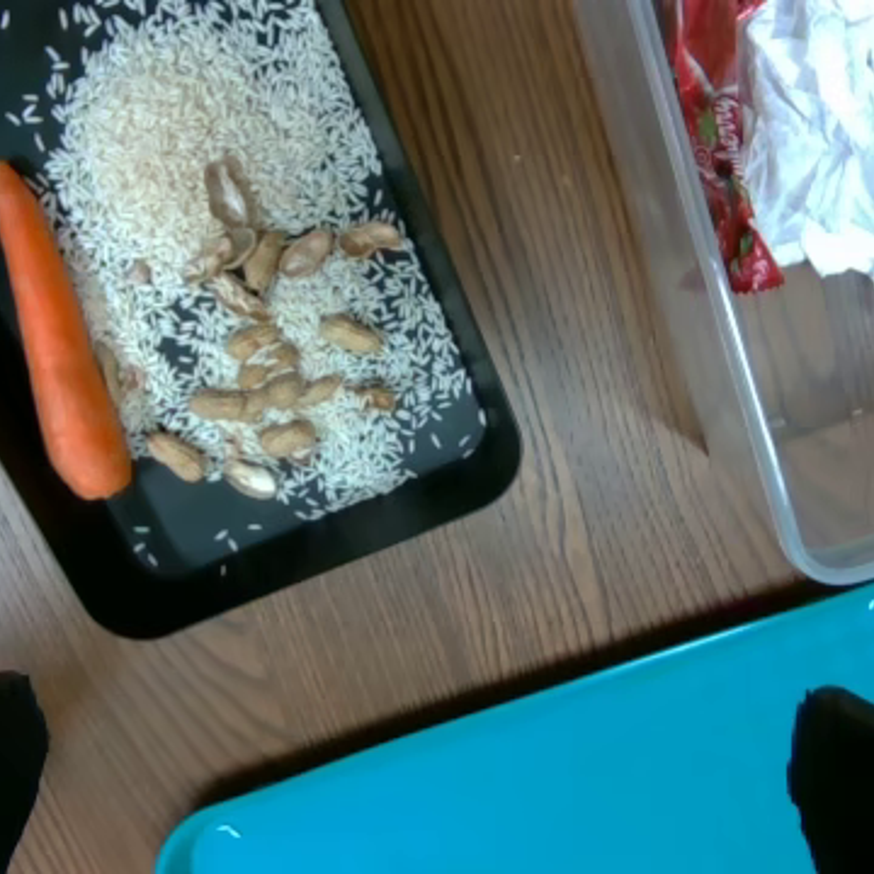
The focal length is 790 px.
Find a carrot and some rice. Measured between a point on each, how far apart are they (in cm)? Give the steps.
Carrot: pixel (81, 423), depth: about 30.9 cm
Rice: pixel (210, 83), depth: about 29.7 cm
Offset in the image plane: about 13.9 cm
Depth offset = 30.9 - 29.7 = 1.2 cm
Total distance = sqrt(offset in the image plane^2 + depth offset^2) = sqrt(13.9^2 + 1.2^2) = 14.0 cm
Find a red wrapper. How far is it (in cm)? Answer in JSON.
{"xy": [695, 57], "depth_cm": 27.3}
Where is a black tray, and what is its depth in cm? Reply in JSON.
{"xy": [161, 583], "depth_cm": 35.2}
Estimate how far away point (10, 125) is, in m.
0.30
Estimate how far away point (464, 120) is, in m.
0.31
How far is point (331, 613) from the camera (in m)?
0.36
